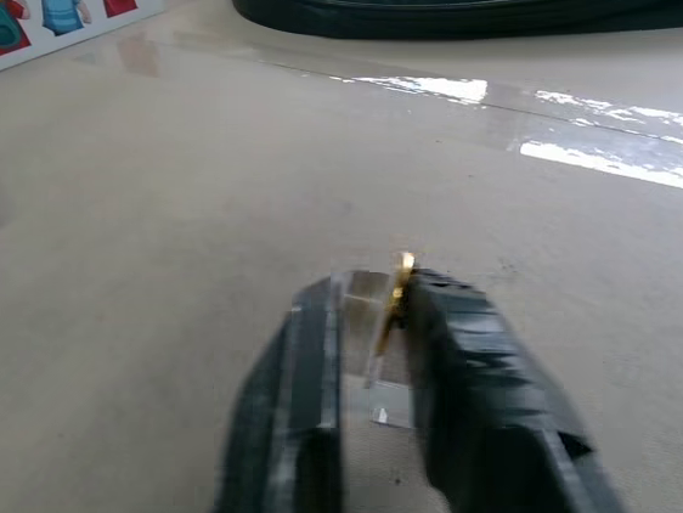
Prompt: Can you estimate how far the surface at (563, 236) is from the surface at (410, 60)? Answer in millimeters.
Response: It comes to 148 millimeters.

Prompt: Is the surface at (15, 72) nearer to the camera than the surface at (563, 236), or the other way round?
Response: That's the surface at (563, 236).

Prompt: I need the depth offset of the surface at (198, 29) relative to the surface at (293, 340), please. Answer in millimeters.
Response: That's about 223 millimeters.

Prompt: what is distance of the surface at (410, 60) to the camera
Answer in millimeters.
Response: Its depth is about 258 millimeters.

Prompt: Compared with the surface at (209, 339), is the surface at (388, 220) farther from the camera?
Response: Yep

Prompt: How far do you reckon the surface at (209, 339) is from the surface at (388, 220)? Answer in millimeters.
Response: Close to 70 millimeters.

